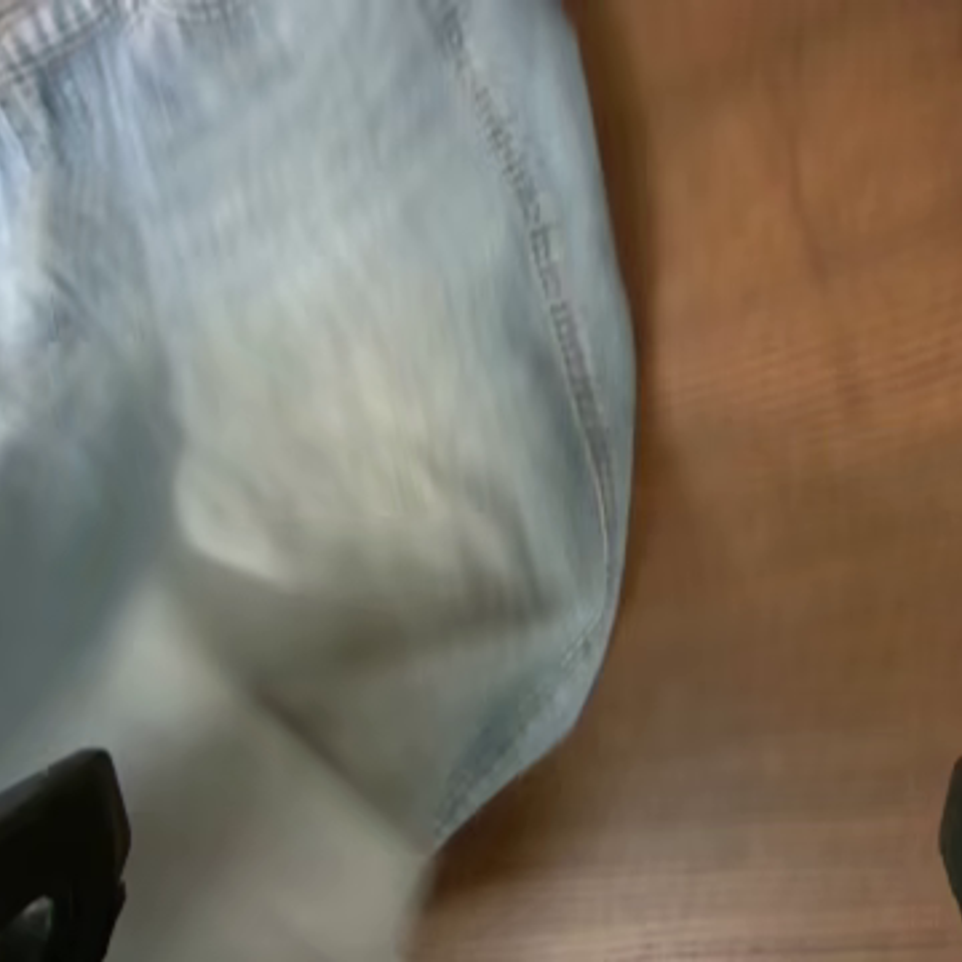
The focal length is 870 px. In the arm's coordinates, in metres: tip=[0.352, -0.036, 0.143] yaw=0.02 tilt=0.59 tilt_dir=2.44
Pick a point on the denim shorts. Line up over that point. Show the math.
Denim shorts: at (215, 305)
Where the gripper would land: (815, 582)
Gap right in the image ≈ -0.224 m
Gap up in the image ≈ 0.089 m
Image right, in the arm's axes = (cos(yaw), sin(yaw)) = (cos(0.02), sin(0.02)) = (1.000, 0.020)
Image up, in the arm's axes = (-sin(yaw), cos(yaw)) = (-0.020, 1.000)
Move = gap right * image right + gap up * image up = -0.224 * (1.000, 0.020) + 0.089 * (-0.020, 1.000) = (-0.226, 0.085) m
Target = tip + move = (0.352, -0.036) + (-0.226, 0.085) = (0.126, 0.049) m
Distance to move = sqrt((-0.226)^2 + 0.085^2) = 0.241 m
Lined up to begin with (within 0.02 m)? 0.241 >= 0.02, so no
